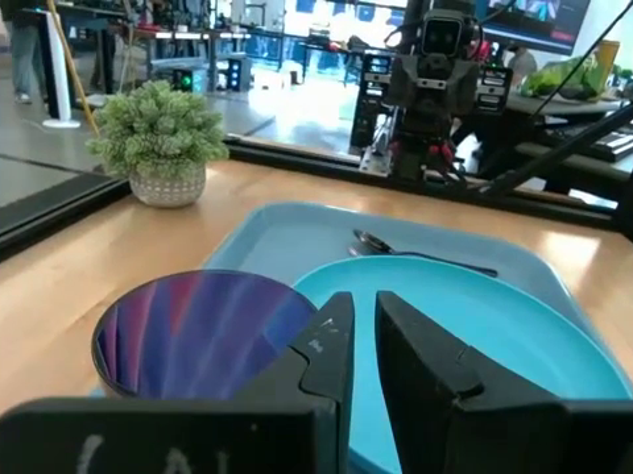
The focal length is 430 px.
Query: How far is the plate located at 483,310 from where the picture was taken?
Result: 15.5 inches
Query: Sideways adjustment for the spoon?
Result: right by 2.0 inches
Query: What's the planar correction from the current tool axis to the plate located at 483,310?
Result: right by 5.4 inches; down by 5.4 inches
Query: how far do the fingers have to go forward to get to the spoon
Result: 14.6 inches
